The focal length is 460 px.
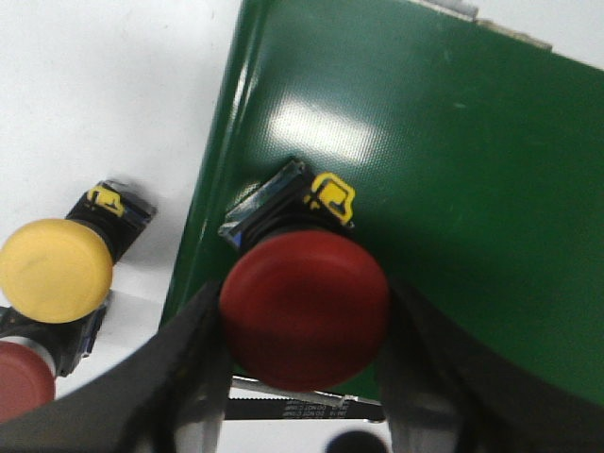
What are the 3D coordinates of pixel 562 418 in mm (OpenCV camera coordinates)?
(34, 28, 61)

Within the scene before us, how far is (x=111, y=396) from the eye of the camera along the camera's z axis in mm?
67

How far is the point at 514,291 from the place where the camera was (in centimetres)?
18.9

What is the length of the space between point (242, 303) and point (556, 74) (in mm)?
144

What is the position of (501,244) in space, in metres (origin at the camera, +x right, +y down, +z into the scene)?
(0.079, 0.016, 0.184)

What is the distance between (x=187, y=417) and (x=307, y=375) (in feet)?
0.109

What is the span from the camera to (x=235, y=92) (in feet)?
0.535

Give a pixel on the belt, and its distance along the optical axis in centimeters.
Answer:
(454,169), 17.5 centimeters

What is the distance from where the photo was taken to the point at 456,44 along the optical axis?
164 mm

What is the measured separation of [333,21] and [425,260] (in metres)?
0.095

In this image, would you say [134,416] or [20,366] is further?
[20,366]

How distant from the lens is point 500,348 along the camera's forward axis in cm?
19.4

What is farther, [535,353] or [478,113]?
[535,353]

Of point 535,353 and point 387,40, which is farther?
point 535,353

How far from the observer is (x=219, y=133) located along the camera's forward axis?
167 mm

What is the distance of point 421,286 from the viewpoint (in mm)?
184

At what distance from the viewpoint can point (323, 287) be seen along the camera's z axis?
0.341 ft

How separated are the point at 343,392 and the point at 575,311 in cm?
10.2

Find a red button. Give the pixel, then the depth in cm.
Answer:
(305,308), 10.4 cm
